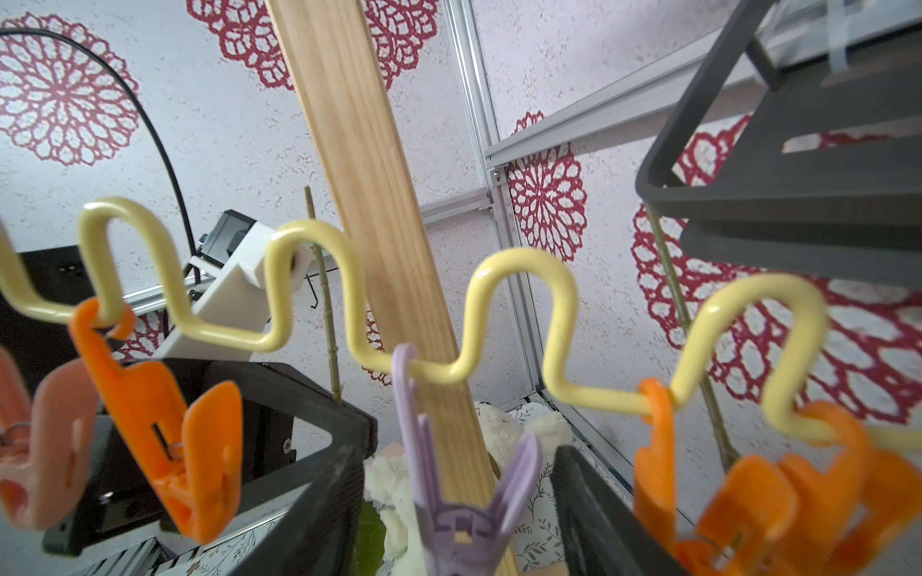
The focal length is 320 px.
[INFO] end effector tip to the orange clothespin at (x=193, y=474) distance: 7.5 cm
